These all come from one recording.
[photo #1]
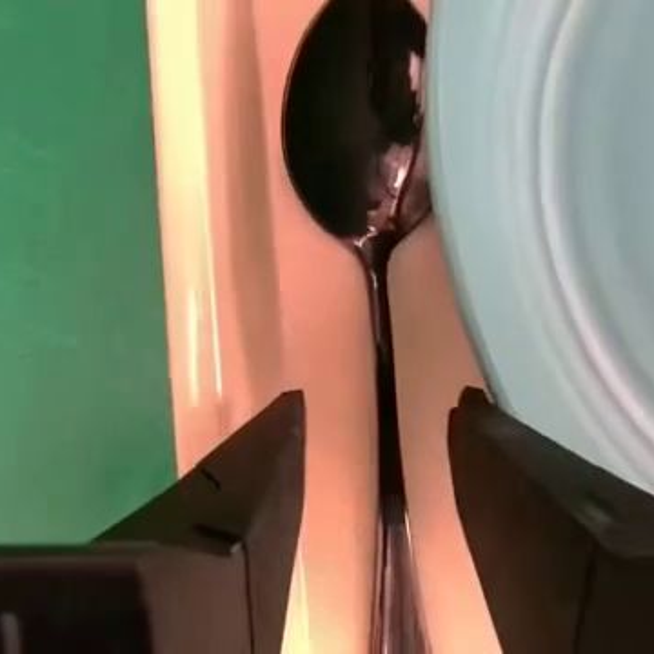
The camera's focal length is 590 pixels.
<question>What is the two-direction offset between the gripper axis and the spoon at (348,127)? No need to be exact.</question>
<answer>left 0 inches, then up 2 inches</answer>
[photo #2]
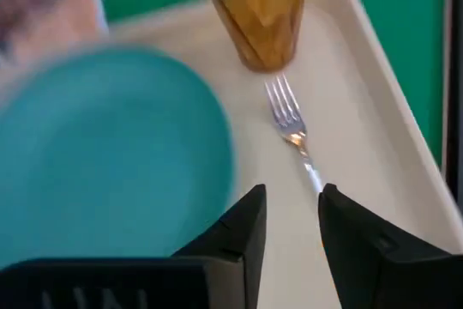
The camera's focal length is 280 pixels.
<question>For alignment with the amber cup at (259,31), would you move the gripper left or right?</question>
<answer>left</answer>
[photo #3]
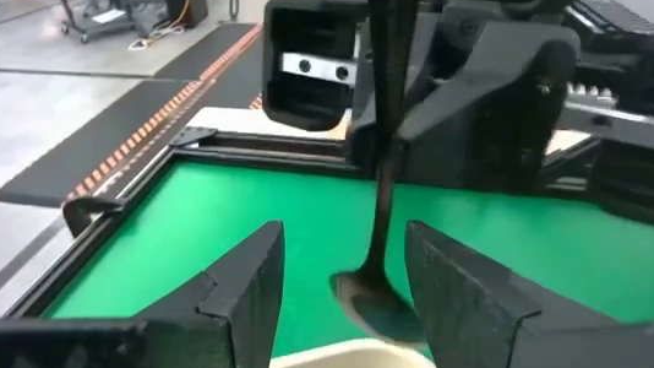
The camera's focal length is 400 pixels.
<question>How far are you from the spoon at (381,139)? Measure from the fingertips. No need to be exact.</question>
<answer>roughly 1 inch</answer>
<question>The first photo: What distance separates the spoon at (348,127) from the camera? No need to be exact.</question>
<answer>roughly 5 inches</answer>
